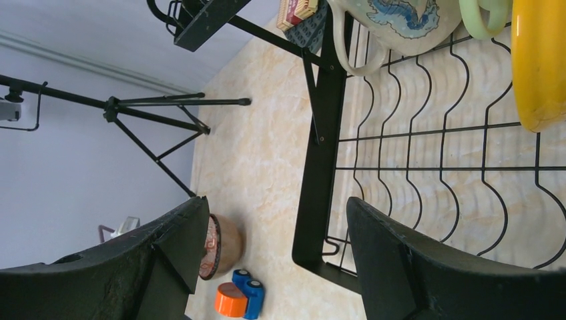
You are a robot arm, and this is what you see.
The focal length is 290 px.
Operator: If each half of the frame held a separate inventory, which half's inventory, right or left, would contain the yellow-orange bowl @ (537, 25)?
Robot: right
Operator: Would rotating the camera to the left push the yellow-orange bowl @ (537, 25) further from the centre of view?
Robot: yes
